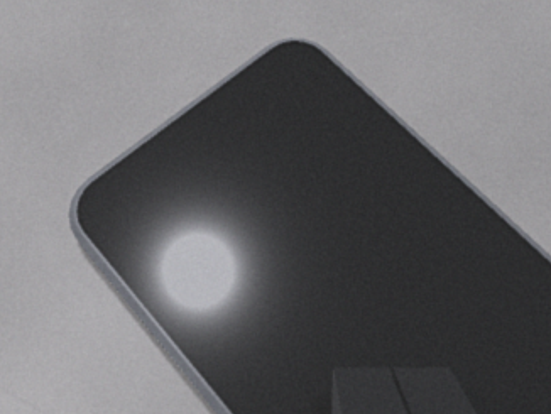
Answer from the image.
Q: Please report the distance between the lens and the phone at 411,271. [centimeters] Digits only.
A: 14.2
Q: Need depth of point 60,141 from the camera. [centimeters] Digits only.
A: 16.0
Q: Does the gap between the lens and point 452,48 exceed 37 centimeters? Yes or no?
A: no
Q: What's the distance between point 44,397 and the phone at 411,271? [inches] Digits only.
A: 3.0
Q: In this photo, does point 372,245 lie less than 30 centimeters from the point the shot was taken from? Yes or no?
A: yes
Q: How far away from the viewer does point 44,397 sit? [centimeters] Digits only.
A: 14.0
